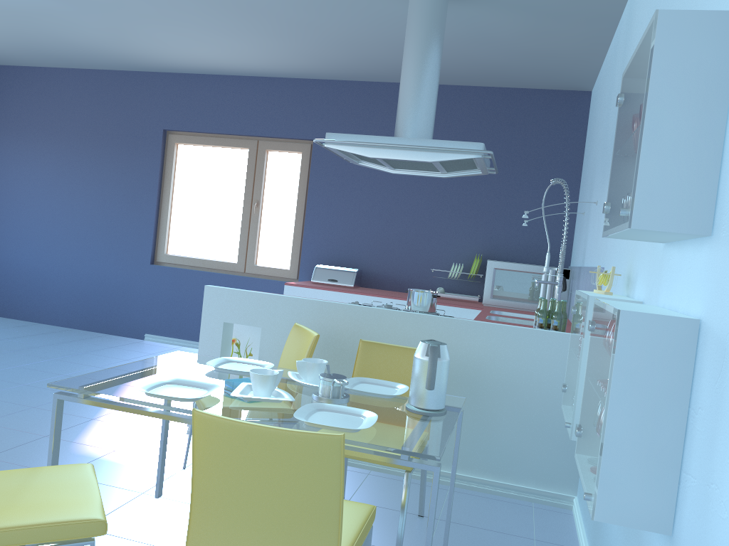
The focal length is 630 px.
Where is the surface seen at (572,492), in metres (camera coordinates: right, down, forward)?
(0.96, 1.01, 2.90)

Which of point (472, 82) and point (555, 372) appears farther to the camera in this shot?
point (472, 82)

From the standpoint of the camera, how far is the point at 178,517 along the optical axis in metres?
2.39

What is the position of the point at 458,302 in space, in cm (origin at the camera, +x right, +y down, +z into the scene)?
(72, 23, 486)

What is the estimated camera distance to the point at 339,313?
316 cm

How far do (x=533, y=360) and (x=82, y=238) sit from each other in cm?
476

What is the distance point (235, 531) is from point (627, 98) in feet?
4.54

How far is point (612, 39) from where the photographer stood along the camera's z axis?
150 inches

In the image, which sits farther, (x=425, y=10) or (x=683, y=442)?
(x=425, y=10)

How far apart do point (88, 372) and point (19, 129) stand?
123 inches

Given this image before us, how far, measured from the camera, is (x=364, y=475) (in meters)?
3.03

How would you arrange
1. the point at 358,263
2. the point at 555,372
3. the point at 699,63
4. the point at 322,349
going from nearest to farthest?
the point at 699,63 < the point at 555,372 < the point at 322,349 < the point at 358,263

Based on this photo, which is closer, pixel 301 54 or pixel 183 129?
pixel 301 54

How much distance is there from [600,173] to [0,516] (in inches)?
127

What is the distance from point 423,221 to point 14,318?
13.7 feet

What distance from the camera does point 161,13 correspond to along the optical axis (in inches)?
167

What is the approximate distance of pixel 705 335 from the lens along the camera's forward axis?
124 centimetres

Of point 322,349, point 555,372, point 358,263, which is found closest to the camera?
point 555,372

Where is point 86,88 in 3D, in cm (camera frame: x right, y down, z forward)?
(-266, -177, 604)

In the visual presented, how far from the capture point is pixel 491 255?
16.8 feet

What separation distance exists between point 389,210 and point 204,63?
6.60 ft

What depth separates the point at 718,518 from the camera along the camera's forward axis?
1046 mm

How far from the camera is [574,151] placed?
4.97 m
